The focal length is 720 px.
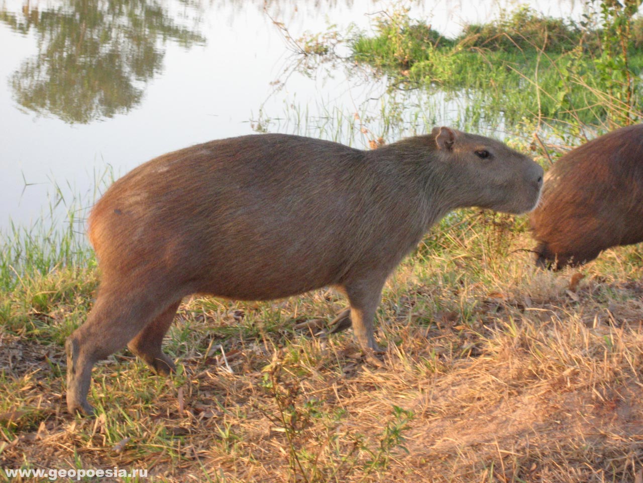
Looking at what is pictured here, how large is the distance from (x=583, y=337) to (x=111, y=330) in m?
2.09

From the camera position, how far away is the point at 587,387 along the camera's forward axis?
9.38 ft

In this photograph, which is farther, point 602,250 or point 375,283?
point 602,250

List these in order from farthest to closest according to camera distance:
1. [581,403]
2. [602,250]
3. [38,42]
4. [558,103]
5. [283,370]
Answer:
[38,42] > [558,103] > [602,250] > [283,370] > [581,403]

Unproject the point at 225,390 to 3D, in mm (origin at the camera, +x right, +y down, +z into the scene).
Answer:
(-475, 739, 3586)

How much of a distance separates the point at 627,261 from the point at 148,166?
4146mm

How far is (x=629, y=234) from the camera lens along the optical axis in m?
5.24

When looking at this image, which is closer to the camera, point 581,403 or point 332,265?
point 581,403

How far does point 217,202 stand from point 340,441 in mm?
1202

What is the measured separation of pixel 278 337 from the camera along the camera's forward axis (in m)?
4.23

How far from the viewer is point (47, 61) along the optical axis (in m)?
10.6

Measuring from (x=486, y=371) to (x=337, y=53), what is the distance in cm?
1148

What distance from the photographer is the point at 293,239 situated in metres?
3.46

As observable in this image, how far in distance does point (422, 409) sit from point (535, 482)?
0.65 m

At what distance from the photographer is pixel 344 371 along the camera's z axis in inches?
144

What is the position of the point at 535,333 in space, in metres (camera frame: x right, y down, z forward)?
(0.98, 0.42, 3.30)

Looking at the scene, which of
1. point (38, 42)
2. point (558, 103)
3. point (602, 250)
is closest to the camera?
point (602, 250)

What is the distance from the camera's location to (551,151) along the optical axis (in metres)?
7.16

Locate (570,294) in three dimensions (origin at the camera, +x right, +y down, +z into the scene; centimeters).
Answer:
(146, 31, 423)

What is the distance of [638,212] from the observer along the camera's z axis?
16.9 feet

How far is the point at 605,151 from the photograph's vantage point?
17.1 ft

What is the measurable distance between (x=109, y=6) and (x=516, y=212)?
13544 mm

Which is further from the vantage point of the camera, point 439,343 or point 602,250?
point 602,250
